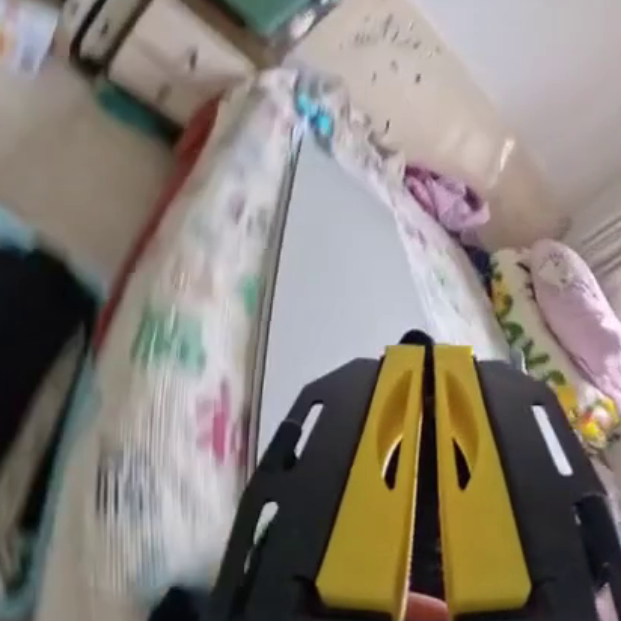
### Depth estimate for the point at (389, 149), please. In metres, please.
1.74

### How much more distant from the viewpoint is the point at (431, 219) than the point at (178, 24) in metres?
0.64

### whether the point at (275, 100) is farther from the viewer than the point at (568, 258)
No

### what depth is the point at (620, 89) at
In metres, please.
1.79

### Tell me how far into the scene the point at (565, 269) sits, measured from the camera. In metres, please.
1.61

